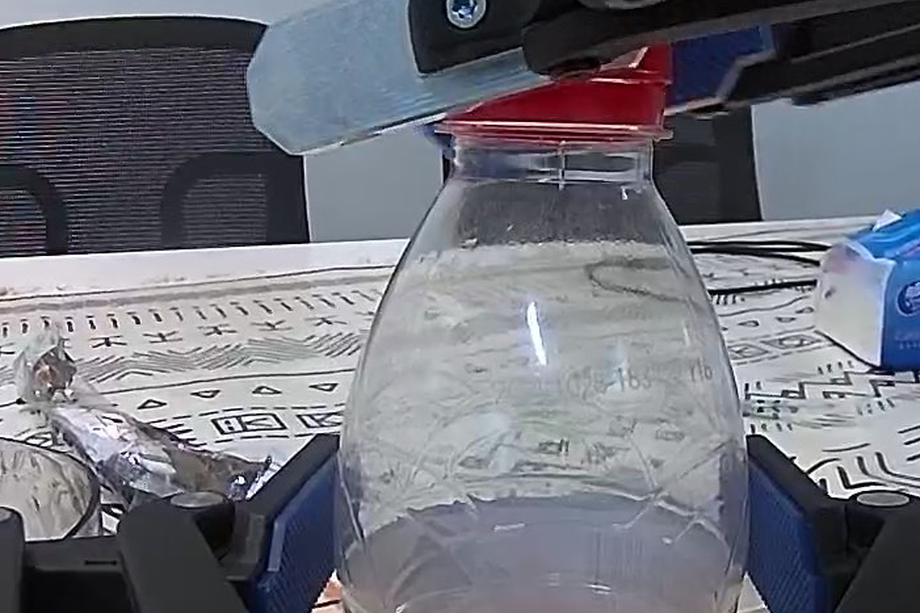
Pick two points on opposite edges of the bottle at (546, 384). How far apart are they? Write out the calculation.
Actual size: about 4.9 cm
Opposite edges: (355, 384), (734, 384)
Apparent size = 734 - 355 = 379 px
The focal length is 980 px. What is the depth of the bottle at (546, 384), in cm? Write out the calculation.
Depth = focal length * actual size / apparent size = 980 * 4.9 / 379 = 12.7 cm
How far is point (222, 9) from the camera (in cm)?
165.6
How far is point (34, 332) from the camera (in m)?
0.608
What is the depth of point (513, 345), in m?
0.118
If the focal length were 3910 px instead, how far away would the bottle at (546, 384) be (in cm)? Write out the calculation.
Depth = focal length * actual size / apparent size = 3910 * 4.9 / 379 = 50.6 cm
